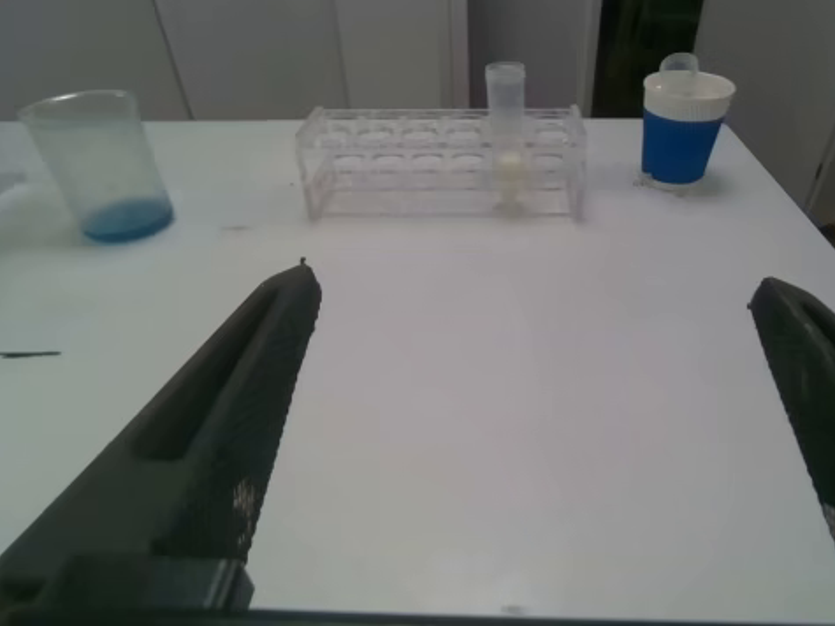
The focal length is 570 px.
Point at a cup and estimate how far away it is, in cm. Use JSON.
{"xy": [689, 95], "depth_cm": 50.3}
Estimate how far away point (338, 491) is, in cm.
28.8
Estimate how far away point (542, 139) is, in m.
0.496
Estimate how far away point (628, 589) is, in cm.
24.9
